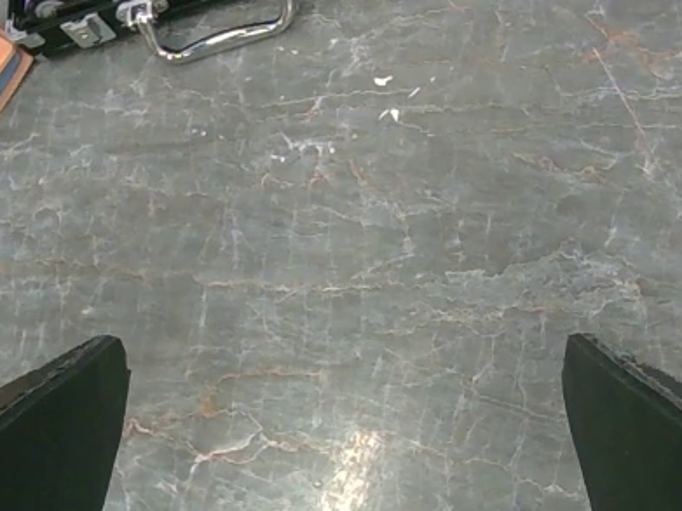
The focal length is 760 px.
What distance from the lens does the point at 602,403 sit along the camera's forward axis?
12.7 centimetres

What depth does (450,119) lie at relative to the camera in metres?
0.428

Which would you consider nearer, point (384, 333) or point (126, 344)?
point (384, 333)

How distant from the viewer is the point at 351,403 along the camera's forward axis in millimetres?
391

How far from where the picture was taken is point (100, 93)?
1.699 ft

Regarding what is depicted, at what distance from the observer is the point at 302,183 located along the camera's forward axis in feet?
1.457

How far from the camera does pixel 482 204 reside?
15.96 inches

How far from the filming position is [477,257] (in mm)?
396

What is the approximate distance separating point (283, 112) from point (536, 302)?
0.195m

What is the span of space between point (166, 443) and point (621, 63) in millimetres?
325

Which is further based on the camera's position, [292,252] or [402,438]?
[292,252]

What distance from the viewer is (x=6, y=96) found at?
21.26 inches

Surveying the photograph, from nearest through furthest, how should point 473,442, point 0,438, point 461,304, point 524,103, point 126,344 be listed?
point 0,438
point 473,442
point 461,304
point 524,103
point 126,344

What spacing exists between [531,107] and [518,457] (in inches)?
7.45

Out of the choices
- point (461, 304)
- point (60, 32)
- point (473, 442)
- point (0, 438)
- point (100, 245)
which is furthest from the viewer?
point (60, 32)

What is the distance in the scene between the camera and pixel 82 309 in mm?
463

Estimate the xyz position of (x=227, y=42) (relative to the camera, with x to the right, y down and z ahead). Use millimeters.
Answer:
(-73, -137, 489)

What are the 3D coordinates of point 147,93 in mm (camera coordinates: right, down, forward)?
(-129, -108, 505)

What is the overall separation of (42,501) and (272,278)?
12.66 inches

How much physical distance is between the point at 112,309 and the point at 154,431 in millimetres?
82

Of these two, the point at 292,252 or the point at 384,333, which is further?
the point at 292,252

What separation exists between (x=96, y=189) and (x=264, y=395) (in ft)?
0.611

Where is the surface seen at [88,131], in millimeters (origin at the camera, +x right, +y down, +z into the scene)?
(-170, -83, 510)
